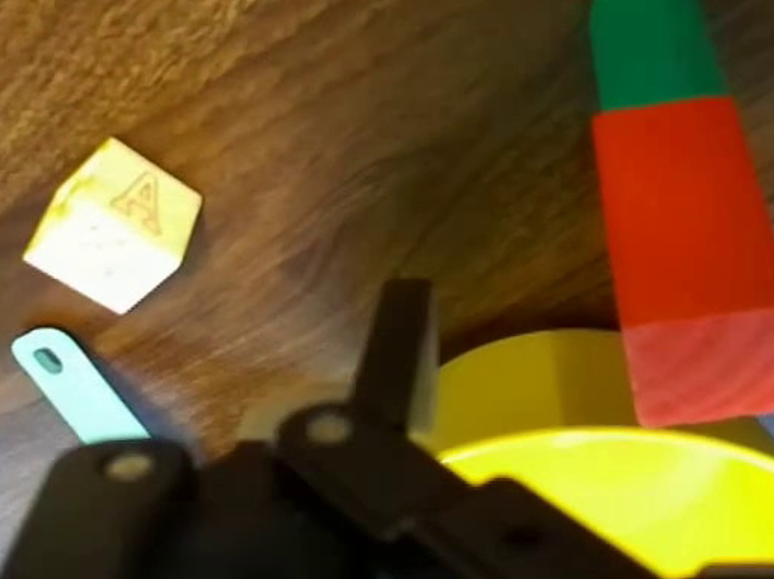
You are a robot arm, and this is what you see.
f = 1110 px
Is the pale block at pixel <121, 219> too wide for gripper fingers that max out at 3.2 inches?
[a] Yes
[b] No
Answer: b
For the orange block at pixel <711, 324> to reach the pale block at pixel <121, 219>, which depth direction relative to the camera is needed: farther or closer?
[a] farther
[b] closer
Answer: a
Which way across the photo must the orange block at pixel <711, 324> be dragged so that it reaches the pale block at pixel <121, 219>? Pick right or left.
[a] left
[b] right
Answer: a
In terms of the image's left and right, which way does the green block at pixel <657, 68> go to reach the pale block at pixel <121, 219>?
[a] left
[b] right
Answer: a
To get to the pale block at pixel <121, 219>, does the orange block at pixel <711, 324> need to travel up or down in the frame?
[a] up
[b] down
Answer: a
